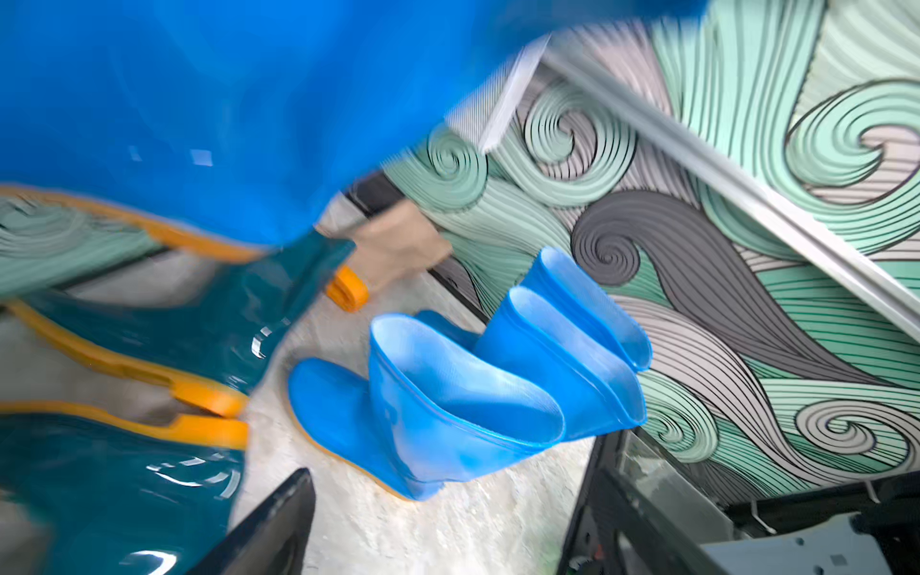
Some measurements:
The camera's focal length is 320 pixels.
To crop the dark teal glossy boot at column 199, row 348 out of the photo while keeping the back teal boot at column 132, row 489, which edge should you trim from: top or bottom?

top

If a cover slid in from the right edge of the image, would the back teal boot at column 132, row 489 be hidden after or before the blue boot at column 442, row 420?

after

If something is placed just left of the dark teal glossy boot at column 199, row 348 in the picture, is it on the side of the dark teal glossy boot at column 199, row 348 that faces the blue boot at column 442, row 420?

no

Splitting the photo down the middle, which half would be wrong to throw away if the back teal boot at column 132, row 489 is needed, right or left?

left

